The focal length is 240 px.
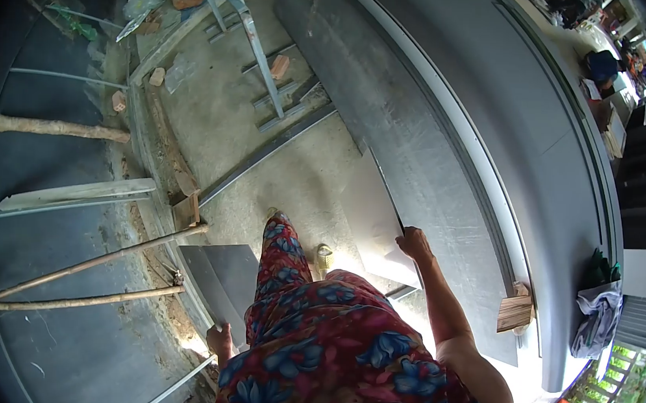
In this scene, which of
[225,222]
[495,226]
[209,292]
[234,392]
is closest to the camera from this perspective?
[234,392]

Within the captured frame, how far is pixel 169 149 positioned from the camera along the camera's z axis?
1.189 m

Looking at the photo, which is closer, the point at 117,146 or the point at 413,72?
the point at 413,72

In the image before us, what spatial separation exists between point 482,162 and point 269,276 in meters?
0.715

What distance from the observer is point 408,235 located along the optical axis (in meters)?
0.549

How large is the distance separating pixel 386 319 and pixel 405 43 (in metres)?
0.829

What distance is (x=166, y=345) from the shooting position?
1032mm

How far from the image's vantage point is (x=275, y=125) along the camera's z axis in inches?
50.05

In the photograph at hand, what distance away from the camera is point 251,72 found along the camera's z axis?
4.128 ft

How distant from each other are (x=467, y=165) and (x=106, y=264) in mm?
1775

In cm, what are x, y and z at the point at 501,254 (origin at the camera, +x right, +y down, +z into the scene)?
(62.3, 18.4, 66.7)

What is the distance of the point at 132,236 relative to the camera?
1234 millimetres

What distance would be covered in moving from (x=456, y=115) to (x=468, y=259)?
0.540 meters

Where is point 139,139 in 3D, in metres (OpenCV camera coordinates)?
(-1.106, -0.378, 1.125)

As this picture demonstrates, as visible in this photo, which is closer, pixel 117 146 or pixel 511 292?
pixel 511 292

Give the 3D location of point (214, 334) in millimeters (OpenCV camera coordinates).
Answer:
(-278, 341, 512)

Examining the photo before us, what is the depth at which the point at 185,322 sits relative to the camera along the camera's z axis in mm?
1230

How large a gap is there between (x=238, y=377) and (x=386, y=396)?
0.165 meters

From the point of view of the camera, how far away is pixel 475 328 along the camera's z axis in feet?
2.871

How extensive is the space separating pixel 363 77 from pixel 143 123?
1355mm

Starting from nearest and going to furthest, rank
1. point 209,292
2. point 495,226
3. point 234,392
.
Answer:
point 234,392
point 209,292
point 495,226

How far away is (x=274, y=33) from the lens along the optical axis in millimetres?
1245

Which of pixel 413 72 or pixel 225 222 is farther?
pixel 225 222
